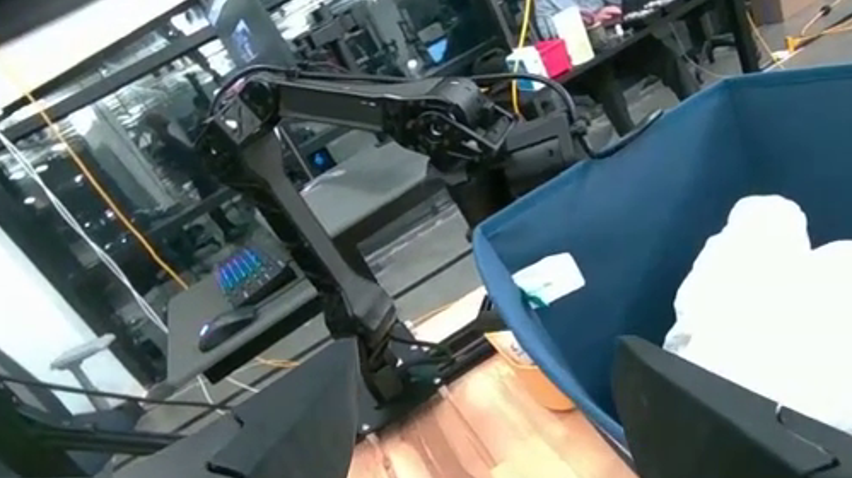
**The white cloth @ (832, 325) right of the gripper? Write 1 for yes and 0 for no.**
1

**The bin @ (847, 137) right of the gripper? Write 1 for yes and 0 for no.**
1

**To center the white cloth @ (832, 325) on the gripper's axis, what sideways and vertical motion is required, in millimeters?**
195 millimeters right / 77 millimeters down

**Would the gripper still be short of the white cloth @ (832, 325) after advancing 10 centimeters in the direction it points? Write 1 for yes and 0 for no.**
1

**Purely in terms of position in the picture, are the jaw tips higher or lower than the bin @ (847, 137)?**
Lower

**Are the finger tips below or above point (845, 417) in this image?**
Above

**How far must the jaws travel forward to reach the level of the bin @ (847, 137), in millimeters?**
Roughly 301 millimeters

